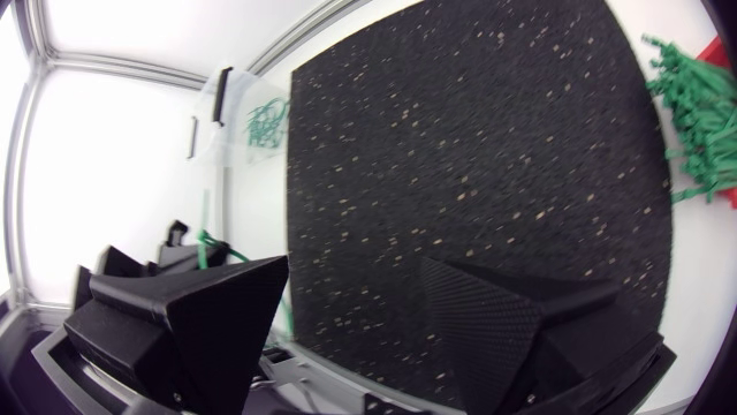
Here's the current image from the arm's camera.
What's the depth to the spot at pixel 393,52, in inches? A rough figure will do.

Approximately 14 inches.

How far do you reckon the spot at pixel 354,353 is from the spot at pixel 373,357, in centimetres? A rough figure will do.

Approximately 4 centimetres.

